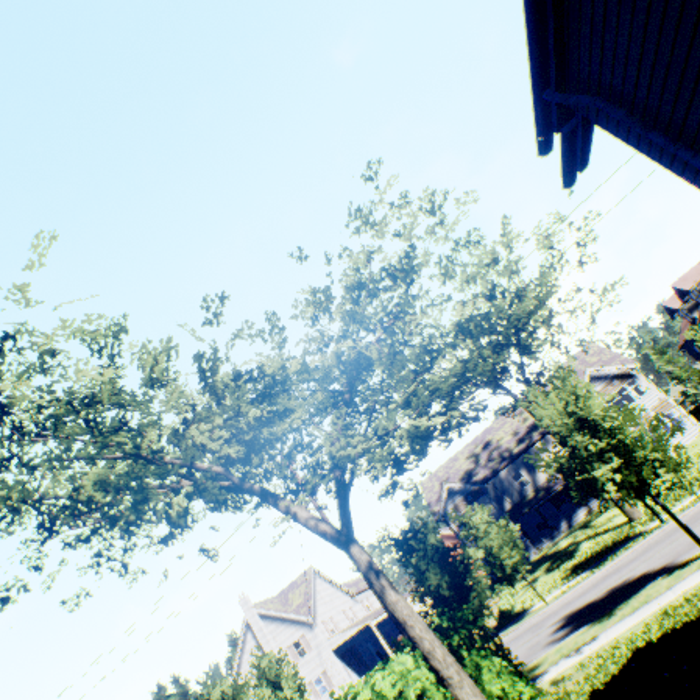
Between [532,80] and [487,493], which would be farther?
[487,493]

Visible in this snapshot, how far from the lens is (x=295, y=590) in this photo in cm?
4887

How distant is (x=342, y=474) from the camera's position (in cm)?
1180

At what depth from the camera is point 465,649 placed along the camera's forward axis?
12232mm

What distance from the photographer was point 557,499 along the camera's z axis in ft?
139

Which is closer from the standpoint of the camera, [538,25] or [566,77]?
[538,25]

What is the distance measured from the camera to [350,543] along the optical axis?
11.1 metres

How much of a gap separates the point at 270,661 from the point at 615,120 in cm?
3442

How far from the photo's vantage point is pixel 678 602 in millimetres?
13430

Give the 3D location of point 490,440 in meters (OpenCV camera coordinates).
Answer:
(13.29, 8.95, 48.84)

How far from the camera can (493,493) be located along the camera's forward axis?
4437cm

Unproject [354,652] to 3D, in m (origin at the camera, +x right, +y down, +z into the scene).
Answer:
(0.39, 29.00, 45.28)

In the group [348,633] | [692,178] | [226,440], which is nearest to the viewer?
[692,178]

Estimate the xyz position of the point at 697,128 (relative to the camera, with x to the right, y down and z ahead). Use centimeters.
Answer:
(374, -236, 608)

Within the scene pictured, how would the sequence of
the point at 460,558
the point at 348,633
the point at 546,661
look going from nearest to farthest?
the point at 546,661 → the point at 460,558 → the point at 348,633

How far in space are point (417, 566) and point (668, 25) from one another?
15.8 meters

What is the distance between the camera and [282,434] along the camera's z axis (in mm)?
16463

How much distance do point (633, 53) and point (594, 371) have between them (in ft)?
134

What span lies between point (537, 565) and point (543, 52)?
122 feet

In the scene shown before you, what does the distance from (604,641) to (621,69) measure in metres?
14.6

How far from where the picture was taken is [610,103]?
6831mm

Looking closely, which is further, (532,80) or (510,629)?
(510,629)

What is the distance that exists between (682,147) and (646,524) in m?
27.7
